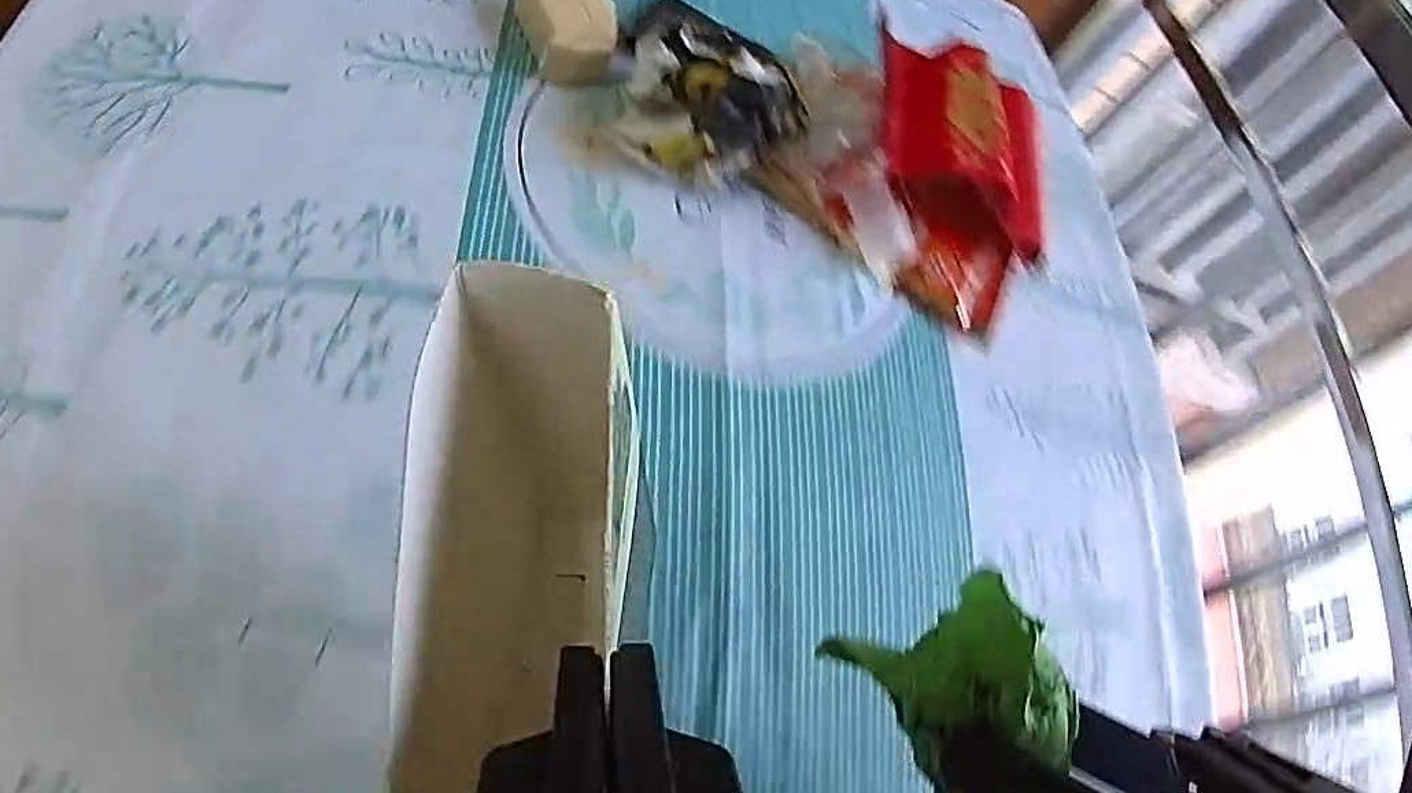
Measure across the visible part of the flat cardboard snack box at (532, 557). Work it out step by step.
Physical span ≈ 3.8 cm
Edge pixels: (399, 548), (628, 564)
Span in pixels = sqrt((628 - 399)^2 + (564 - 548)^2) = 230 px
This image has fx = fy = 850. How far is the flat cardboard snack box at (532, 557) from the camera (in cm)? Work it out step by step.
Depth = focal length * physical span / span in pixels = 850 * 3.8 / 230 = 14.0 cm
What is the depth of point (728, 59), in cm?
32.2
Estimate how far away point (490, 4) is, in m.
0.376
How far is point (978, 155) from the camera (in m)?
0.327
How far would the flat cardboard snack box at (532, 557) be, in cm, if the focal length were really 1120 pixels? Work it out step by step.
Depth = focal length * physical span / span in pixels = 1120 * 3.8 / 230 = 18.5 cm
